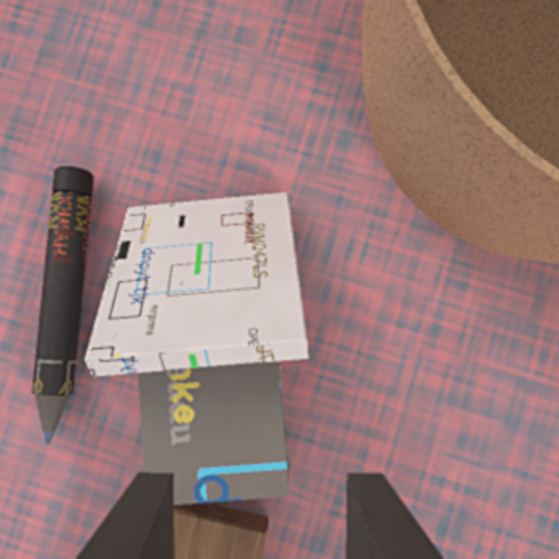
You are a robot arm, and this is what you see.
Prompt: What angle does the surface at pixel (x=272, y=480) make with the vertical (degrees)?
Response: 90

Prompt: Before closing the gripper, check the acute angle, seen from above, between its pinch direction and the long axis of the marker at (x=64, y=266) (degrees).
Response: 86

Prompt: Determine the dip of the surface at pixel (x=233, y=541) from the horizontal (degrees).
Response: 0

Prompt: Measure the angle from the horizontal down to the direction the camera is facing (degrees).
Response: 85

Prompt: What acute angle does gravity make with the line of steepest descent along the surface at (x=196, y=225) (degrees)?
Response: 46

